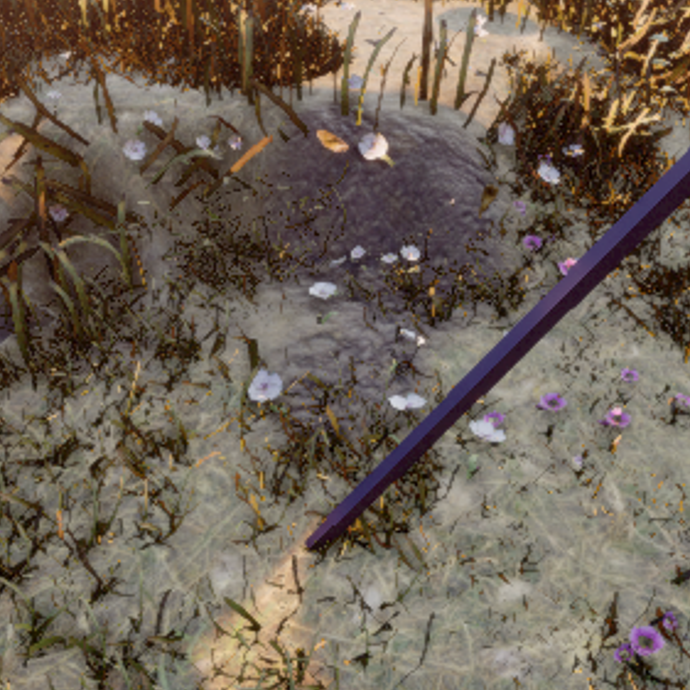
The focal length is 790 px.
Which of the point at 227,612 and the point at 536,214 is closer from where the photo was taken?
the point at 227,612

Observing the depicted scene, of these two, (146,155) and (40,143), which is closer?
(40,143)

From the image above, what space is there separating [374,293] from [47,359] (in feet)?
9.24

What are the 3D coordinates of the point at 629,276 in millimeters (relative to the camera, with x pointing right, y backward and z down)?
(2655, -6974, -649)

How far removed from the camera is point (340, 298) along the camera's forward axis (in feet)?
24.3

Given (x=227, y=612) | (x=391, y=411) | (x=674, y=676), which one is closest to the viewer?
(x=674, y=676)

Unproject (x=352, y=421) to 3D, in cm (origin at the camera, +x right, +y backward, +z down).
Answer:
(9, -593, 54)

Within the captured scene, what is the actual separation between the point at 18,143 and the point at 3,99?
72 cm

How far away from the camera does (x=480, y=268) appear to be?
7.21 meters

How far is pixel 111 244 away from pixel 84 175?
28.8 inches

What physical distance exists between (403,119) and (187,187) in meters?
2.37

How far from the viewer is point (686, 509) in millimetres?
5078

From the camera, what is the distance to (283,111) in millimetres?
8356

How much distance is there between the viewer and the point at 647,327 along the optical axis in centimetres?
635

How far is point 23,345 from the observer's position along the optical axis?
6680 millimetres

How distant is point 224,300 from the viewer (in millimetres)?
7102

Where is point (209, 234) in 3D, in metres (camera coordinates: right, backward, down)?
(-1.29, -7.94, -1.12)

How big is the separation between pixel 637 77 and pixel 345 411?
7426 millimetres

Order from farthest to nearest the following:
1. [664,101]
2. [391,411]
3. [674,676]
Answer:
[664,101] > [391,411] > [674,676]

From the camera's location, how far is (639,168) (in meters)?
8.12

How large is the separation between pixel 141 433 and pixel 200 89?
4.61m

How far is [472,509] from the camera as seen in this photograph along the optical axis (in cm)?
522

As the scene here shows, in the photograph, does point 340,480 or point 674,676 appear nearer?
point 674,676
